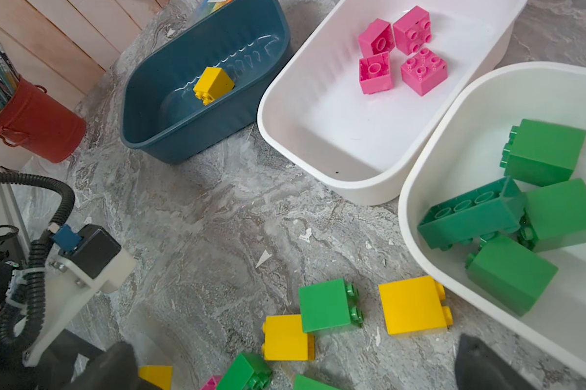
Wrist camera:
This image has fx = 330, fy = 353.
in-plane offset from the gripper axis to the pink cube at <422, 68> - 131 millimetres right, 29 millimetres up.
fingertips to the yellow cube at <412, 308> - 161 millimetres.
fingertip approach distance the pink cube at <422, 68> - 261 millimetres.
